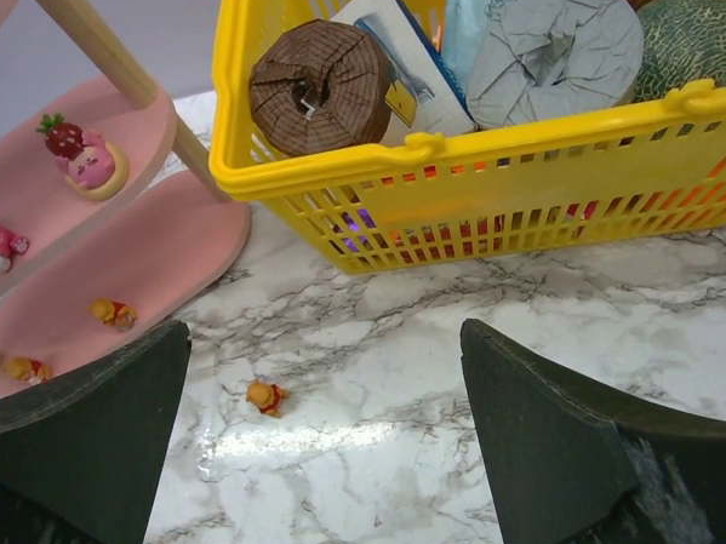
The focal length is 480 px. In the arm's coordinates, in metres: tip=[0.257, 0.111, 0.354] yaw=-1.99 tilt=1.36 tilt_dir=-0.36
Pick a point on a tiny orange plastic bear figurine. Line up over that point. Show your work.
Tiny orange plastic bear figurine: pixel (267, 398)
Spot straight below the gripper: (438, 454)
Gap right in the picture ≈ -0.156 m
Gap up in the picture ≈ 0.055 m
Picture right, in the arm's axes = (cos(yaw), sin(yaw)) = (cos(-1.99), sin(-1.99)) = (-0.407, -0.913)
Picture up, in the arm's axes = (-sin(yaw), cos(yaw)) = (0.913, -0.407)
Move = gap right × picture right + gap up × picture up = -0.156 × (-0.407, -0.913) + 0.055 × (0.913, -0.407) = (0.114, 0.120) m
New position = tip + move = (0.257, 0.111) + (0.114, 0.120) = (0.371, 0.231) m
Distance to move = √(0.114² + 0.120²) = 0.166 m
Lined up before the move (within 0.02 m)? 0.166 ≥ 0.02, so no
